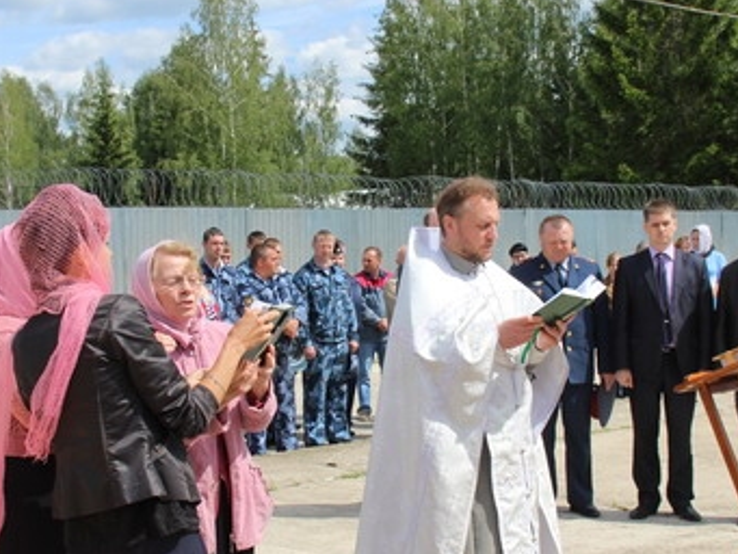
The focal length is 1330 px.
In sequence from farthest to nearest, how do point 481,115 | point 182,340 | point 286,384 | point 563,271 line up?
point 481,115 → point 286,384 → point 563,271 → point 182,340

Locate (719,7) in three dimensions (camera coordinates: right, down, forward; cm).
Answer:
(1099, -844, 4221)

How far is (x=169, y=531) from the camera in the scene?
3561 millimetres

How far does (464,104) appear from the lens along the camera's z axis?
50.6m

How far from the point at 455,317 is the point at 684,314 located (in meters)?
4.00

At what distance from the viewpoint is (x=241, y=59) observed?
4799cm

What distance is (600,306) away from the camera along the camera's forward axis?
9.15 m

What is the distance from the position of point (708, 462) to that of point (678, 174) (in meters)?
33.3

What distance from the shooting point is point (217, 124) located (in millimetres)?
47821

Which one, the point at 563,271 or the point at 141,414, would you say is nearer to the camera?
the point at 141,414

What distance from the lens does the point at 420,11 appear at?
168 feet

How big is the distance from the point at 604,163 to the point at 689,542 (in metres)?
36.8

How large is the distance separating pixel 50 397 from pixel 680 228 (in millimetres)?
25954

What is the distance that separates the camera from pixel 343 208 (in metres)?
22.3

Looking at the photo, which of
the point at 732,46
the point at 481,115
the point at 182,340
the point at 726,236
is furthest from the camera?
the point at 481,115

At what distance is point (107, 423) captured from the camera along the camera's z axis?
354 centimetres

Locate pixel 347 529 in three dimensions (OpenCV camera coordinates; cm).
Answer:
(-14, 160, 845)

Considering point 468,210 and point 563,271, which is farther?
point 563,271

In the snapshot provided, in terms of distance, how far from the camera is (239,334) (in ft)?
12.7

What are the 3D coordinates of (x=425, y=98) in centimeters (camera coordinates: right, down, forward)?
(219, -695, 5225)

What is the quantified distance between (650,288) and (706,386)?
14.9 ft

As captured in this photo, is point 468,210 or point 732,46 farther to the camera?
point 732,46

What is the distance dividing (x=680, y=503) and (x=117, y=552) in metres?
5.80
